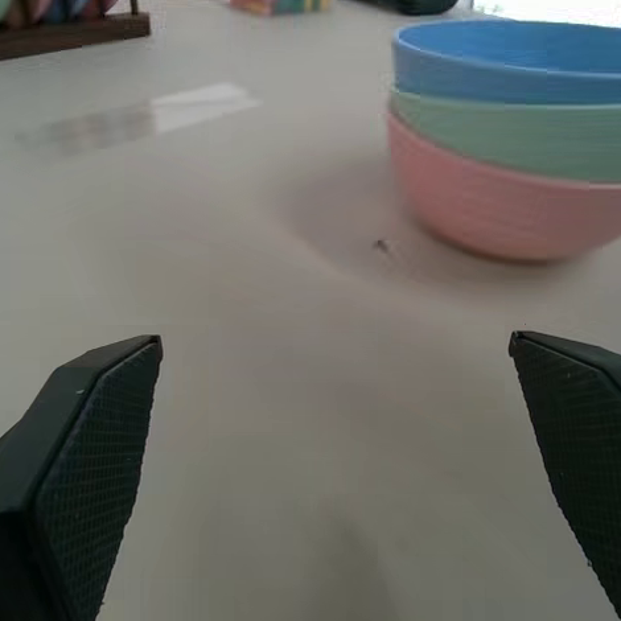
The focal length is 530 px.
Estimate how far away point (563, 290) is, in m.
0.236
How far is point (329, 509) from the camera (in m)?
0.146
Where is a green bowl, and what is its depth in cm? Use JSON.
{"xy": [620, 142], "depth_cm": 18.4}
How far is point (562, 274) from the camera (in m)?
0.245
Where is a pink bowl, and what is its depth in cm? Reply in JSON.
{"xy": [500, 212], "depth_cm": 21.4}
